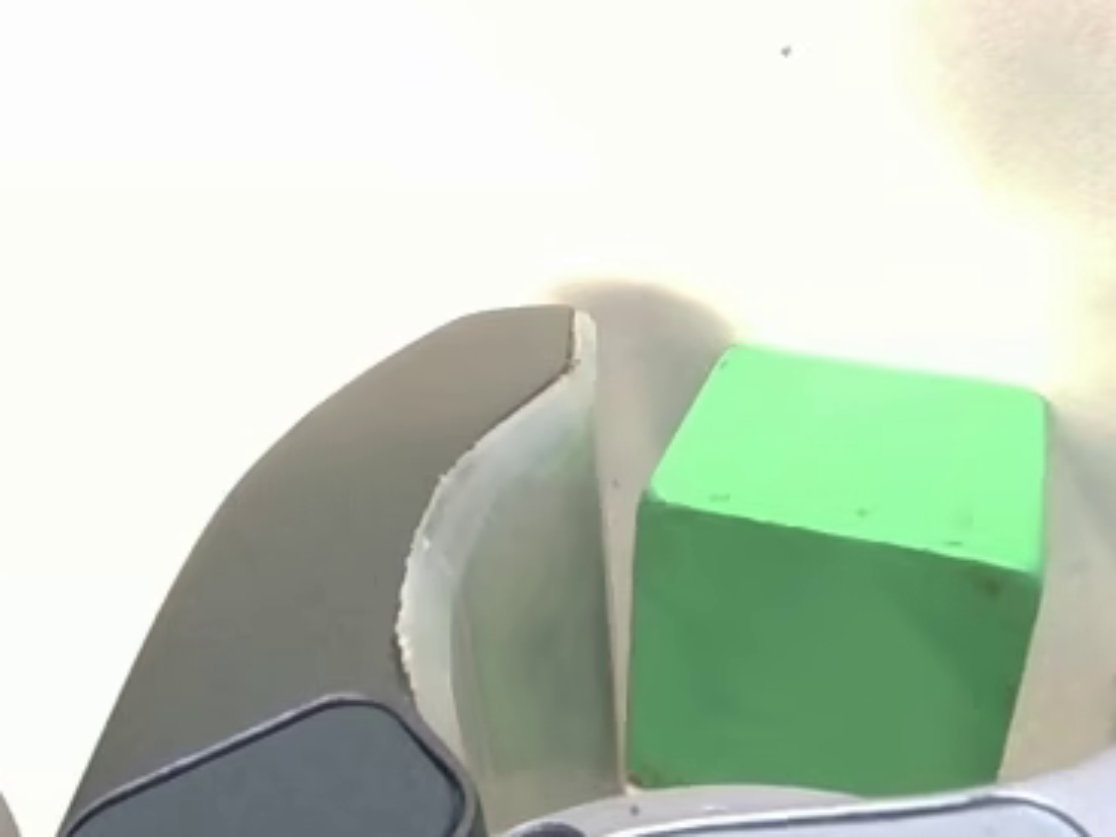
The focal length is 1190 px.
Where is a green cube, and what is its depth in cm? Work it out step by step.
Location: (840, 543)
Edge pixels: (638, 562), (1042, 583)
Size in pixels = √((1042 − 638)² + (583 − 562)²) = 405 px
Real size ≈ 4.0 cm
Depth = focal length × real size ÷ size in pixels = 1190 × 4.0 ÷ 405 = 11.8 cm
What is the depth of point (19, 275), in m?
0.192
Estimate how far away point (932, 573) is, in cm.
11.6
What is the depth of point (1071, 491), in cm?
15.2
